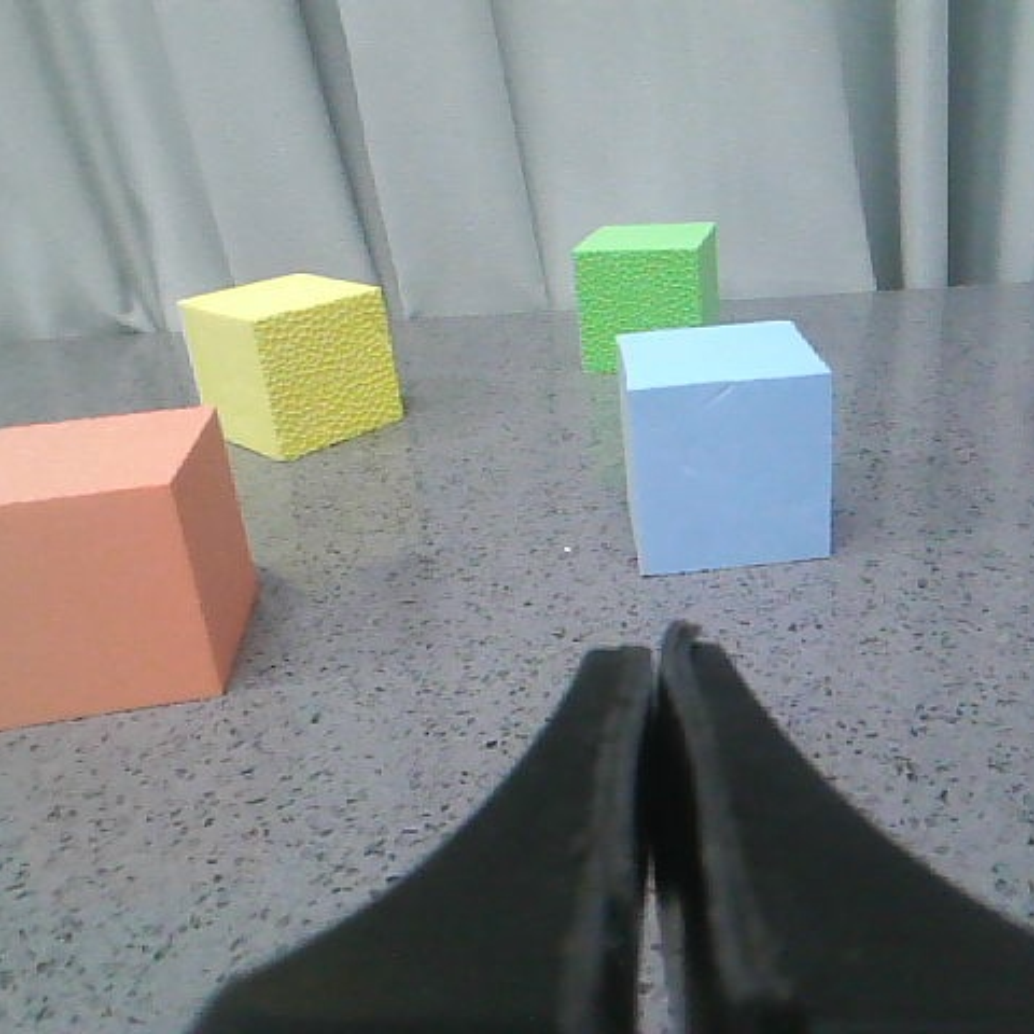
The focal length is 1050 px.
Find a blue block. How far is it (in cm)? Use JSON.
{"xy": [727, 444], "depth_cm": 31.0}
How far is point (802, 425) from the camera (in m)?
0.309
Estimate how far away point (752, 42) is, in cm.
57.9
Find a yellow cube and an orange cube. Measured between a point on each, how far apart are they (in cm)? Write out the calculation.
Yellow cube: at (291, 362), depth ≈ 42.6 cm
Orange cube: at (93, 563), depth ≈ 26.0 cm
Difference in the image plane ≈ 6.6 cm
Depth difference = 42.6 - 26.0 = 16.6 cm
Straight-line distance = √(difference in the image plane² + depth difference²) = √(6.6² + 16.6²) = 17.9 cm
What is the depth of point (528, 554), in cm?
34.3
